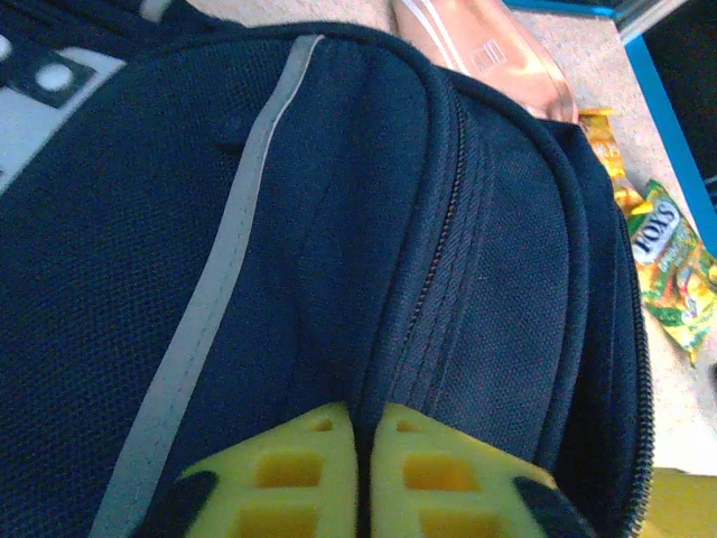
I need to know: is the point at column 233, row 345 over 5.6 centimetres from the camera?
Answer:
Yep.
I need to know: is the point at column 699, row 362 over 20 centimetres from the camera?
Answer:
Yep.
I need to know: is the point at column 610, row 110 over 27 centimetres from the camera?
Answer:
Yep.
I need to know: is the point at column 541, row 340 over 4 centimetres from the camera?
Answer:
Yep.
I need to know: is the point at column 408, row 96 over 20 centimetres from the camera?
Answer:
Nope.
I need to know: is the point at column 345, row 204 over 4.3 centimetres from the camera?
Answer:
Yep.
